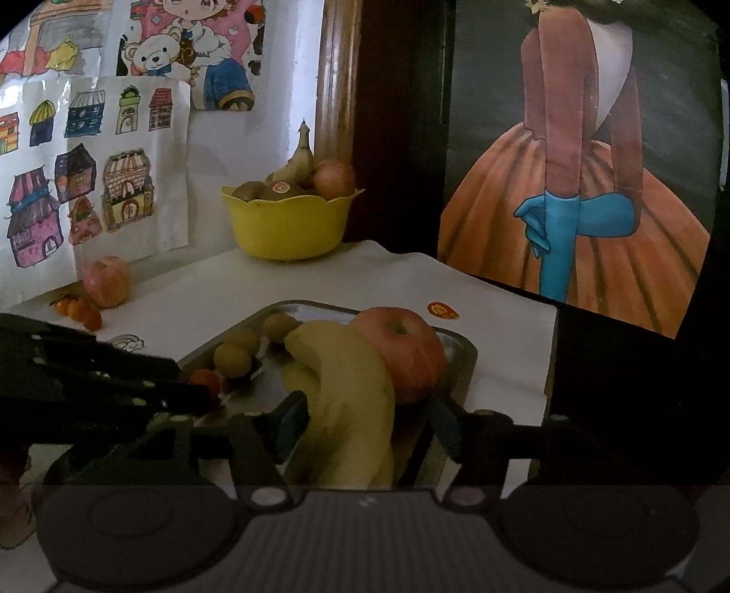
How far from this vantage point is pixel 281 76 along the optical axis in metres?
0.491

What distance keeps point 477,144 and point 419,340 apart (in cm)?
57.0

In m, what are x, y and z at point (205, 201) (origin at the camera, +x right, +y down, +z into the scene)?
(-0.252, -0.183, 0.466)

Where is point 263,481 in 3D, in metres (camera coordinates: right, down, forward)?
(-0.021, 0.033, 0.062)

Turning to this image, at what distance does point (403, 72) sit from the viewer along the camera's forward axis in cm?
57.3

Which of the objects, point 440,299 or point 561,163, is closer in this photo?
point 440,299

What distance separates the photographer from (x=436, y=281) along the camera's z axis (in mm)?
444

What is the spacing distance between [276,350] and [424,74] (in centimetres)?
66.4

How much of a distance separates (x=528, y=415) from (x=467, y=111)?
0.618 metres

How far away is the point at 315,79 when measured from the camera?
0.496 metres

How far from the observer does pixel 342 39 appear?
0.426m

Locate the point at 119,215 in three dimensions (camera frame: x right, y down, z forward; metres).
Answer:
(-0.323, -0.133, 0.342)

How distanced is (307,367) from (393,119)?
1.939ft

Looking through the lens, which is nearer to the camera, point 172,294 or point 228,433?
point 228,433

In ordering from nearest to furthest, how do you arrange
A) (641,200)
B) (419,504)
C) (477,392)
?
1. (419,504)
2. (477,392)
3. (641,200)

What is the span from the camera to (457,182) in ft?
2.157

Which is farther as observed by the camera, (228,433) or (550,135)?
(550,135)

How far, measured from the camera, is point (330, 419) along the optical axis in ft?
0.444

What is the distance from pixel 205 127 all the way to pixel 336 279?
1.048 feet

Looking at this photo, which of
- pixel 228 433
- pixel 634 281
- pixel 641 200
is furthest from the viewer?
pixel 634 281

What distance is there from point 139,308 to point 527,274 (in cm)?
68.8

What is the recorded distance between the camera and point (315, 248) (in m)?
0.458

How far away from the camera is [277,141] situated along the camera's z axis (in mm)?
550
